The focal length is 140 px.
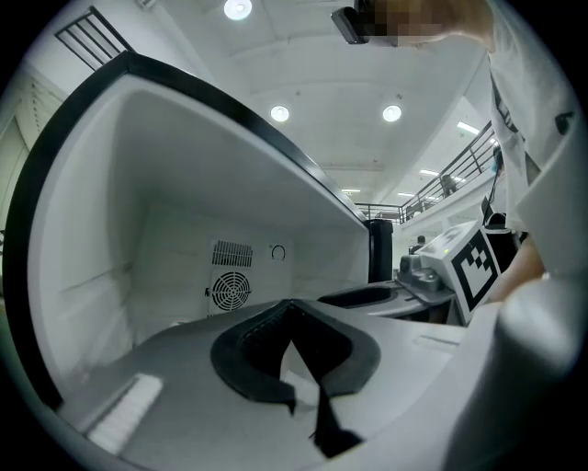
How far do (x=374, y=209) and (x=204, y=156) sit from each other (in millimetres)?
6630

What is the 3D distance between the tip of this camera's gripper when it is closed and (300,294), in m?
0.266

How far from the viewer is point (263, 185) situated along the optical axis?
0.433 feet

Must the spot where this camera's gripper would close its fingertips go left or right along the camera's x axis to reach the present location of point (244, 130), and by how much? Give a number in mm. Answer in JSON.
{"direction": "left", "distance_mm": 37}

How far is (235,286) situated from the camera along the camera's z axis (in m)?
0.261

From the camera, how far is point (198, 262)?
0.736 feet

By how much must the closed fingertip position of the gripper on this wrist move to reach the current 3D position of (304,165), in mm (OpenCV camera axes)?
(6, -114, 8)

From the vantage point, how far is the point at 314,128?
428.6 centimetres

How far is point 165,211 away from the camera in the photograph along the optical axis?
187 mm

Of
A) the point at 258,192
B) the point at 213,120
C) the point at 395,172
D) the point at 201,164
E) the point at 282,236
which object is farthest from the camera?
the point at 395,172

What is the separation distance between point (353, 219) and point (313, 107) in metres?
5.222

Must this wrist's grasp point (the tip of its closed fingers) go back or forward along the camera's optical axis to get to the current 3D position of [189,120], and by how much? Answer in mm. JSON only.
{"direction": "back", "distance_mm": 53}

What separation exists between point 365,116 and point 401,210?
4.223 metres

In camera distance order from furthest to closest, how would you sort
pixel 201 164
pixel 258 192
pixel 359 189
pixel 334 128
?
pixel 359 189, pixel 334 128, pixel 258 192, pixel 201 164

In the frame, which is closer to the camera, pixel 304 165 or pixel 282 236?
pixel 304 165

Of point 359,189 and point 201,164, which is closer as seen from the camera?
point 201,164

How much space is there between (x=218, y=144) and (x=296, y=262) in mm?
346

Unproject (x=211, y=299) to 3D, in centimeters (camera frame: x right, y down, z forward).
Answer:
(-14.6, 12.7, 22.6)

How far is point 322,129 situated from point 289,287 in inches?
222.79

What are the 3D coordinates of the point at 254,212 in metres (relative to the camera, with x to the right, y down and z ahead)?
(-0.055, -0.031, 0.217)

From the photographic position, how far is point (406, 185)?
18.973 ft

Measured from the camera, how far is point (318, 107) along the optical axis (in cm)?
347.3

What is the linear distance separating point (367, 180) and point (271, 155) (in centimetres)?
808.0

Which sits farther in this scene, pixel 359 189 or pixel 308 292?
pixel 359 189

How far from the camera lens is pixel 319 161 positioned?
5.920 metres

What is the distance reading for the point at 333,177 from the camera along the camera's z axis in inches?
269.21

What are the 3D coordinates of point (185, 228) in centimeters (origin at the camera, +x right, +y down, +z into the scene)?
(-18.4, -0.7, 21.1)
